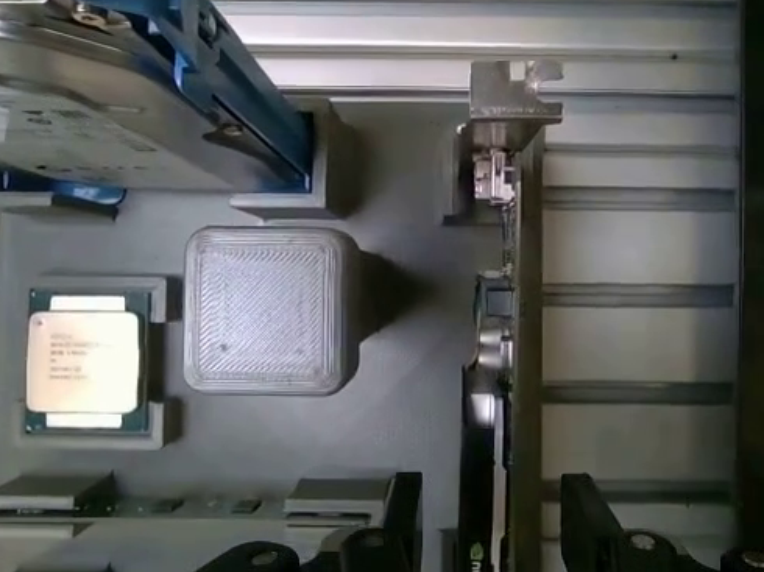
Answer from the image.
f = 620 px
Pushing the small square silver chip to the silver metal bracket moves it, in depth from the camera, closer
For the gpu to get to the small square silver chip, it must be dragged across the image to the left.
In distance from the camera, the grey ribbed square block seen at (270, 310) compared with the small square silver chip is closer.
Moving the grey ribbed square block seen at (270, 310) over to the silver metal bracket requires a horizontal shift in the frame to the right.
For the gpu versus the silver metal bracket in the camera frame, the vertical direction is down.
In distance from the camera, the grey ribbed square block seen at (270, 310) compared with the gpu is closer.
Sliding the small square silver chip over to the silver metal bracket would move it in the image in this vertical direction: up.
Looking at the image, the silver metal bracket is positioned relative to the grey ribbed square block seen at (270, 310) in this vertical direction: up.
